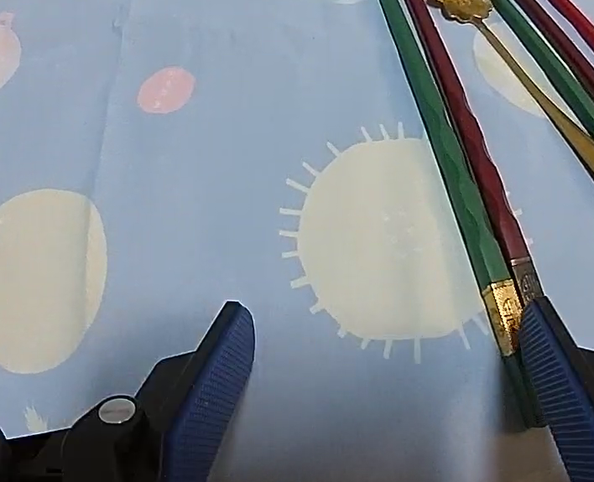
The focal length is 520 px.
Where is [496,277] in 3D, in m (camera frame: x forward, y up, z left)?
(0.129, -0.010, -0.052)

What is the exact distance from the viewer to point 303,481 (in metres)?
0.113

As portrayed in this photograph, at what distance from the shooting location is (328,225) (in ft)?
0.460

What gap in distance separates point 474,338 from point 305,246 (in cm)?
5.0

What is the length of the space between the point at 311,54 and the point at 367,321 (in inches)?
3.60

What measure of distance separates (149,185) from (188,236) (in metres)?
0.021

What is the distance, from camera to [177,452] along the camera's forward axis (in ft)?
0.264

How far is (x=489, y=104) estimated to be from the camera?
157 millimetres

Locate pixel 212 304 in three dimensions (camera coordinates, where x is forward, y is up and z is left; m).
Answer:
(0.131, -0.017, 0.022)

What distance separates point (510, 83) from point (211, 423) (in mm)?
142

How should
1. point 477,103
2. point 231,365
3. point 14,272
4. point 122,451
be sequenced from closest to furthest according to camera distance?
point 122,451 < point 231,365 < point 14,272 < point 477,103

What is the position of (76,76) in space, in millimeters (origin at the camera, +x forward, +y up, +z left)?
(163, 54, 79)

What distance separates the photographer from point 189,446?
8.6 centimetres

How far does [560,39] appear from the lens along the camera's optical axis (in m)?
0.166

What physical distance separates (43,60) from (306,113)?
0.336 feet

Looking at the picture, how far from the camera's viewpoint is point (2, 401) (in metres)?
0.120

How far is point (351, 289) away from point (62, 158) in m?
0.097

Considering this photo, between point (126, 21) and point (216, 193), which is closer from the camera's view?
point (216, 193)

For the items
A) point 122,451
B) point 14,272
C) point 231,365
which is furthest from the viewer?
point 14,272

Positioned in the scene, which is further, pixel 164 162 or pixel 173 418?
pixel 164 162

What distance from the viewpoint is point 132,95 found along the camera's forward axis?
159mm

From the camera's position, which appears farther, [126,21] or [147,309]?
[126,21]

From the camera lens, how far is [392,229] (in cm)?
13.9
